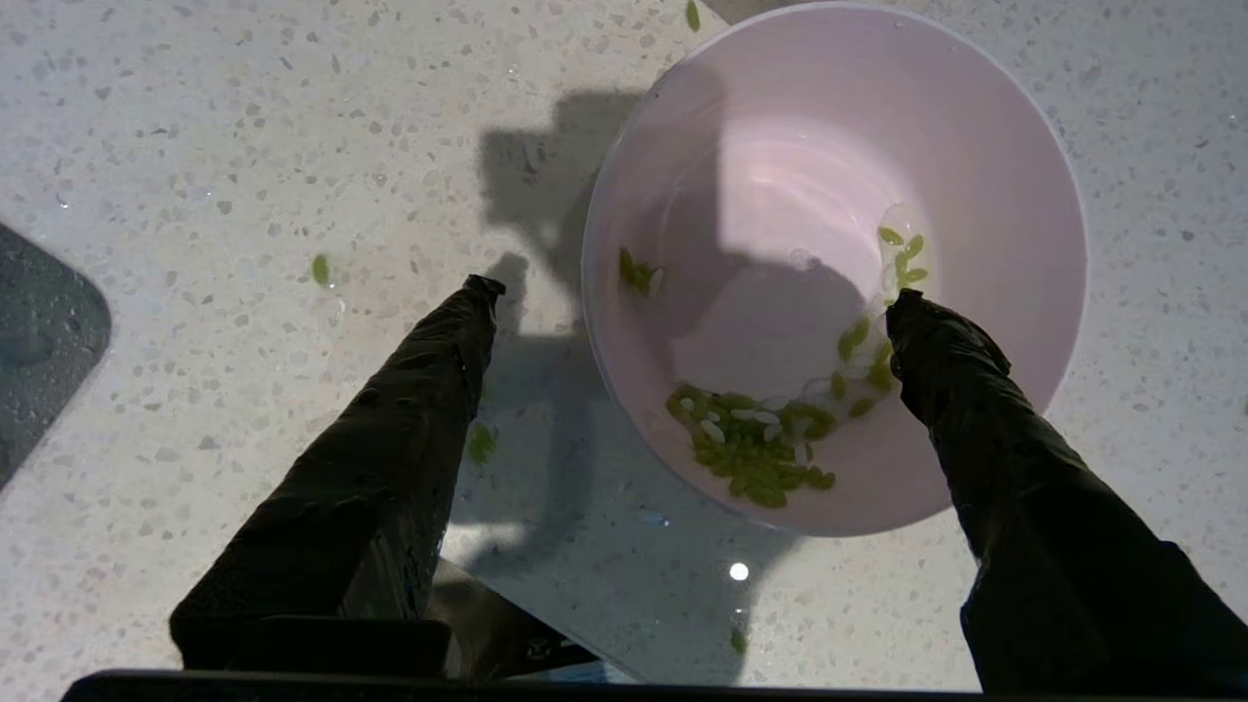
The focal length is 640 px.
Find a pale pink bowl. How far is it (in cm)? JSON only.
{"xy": [829, 147], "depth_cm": 19.0}
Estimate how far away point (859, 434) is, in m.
0.18
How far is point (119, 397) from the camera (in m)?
0.17
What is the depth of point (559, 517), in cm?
19.2
